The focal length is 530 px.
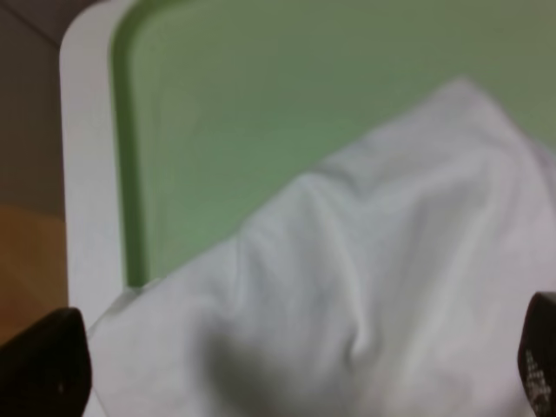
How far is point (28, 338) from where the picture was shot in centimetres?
10.4

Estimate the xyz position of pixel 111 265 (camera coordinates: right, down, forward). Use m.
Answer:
(-0.097, 0.030, 0.301)

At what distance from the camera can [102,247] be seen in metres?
0.30

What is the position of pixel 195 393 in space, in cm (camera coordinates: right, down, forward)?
(-4.1, 8.5, 24.7)

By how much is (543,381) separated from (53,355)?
10.2 cm

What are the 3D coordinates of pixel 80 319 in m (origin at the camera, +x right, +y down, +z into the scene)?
(-0.046, 0.024, 0.120)

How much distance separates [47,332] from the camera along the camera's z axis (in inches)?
4.21

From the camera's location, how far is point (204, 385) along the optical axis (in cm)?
24.8

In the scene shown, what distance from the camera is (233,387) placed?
9.79 inches

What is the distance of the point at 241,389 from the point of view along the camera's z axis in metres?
0.25

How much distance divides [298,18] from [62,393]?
0.25 meters

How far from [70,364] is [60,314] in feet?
0.04

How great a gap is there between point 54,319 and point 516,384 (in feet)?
0.66

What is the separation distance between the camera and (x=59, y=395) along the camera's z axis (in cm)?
11.0

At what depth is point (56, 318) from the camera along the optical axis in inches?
4.49

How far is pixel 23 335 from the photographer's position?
0.11 m
